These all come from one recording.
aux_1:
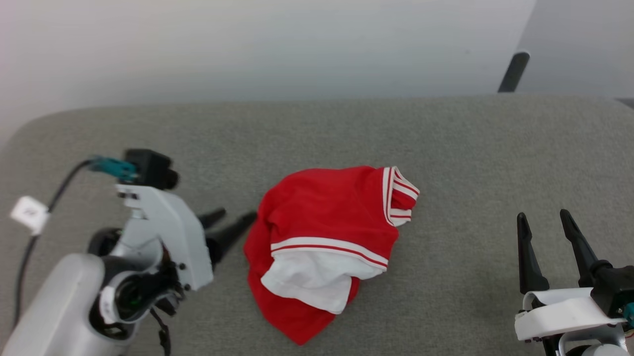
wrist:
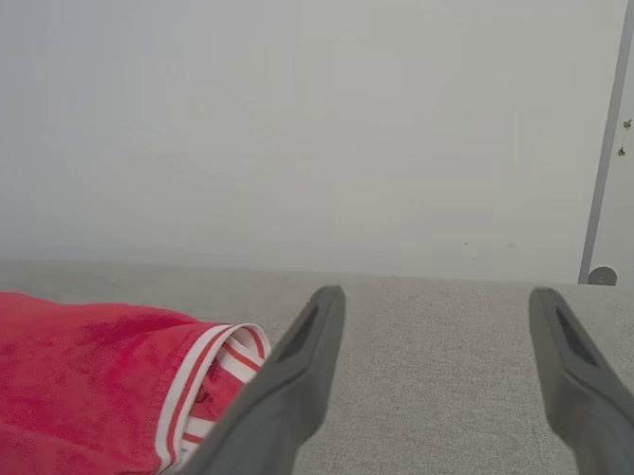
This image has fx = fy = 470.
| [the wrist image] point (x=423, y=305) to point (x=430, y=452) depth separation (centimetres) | 14.1 |
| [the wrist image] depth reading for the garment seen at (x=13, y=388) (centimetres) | 24.6 |
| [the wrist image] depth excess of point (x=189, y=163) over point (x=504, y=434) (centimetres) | 40.8 |
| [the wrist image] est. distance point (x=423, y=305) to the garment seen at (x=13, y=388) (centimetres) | 27.1 |
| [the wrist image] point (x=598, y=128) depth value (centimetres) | 52.0 |
